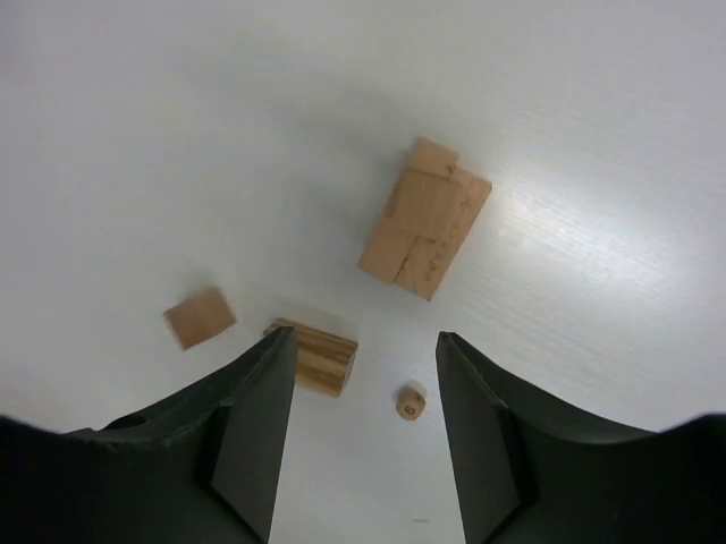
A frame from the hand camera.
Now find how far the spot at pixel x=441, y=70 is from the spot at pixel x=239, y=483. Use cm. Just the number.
26.0

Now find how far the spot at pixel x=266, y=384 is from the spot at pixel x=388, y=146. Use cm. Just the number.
21.5

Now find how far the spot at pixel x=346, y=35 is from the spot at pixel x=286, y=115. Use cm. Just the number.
6.2

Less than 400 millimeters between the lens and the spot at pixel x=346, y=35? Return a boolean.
True

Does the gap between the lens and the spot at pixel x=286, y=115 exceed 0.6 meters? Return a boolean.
False

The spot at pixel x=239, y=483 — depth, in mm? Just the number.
85

